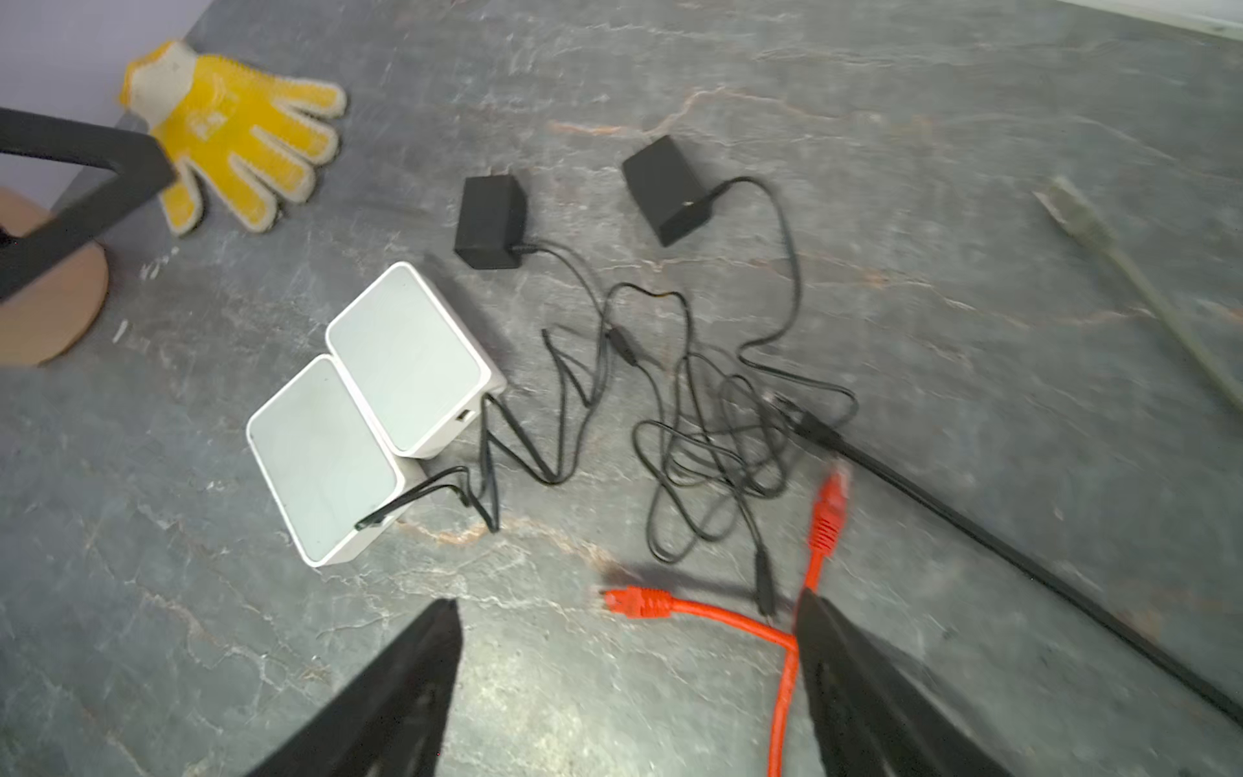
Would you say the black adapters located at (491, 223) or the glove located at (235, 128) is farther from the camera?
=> glove
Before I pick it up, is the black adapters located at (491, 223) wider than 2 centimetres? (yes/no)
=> yes
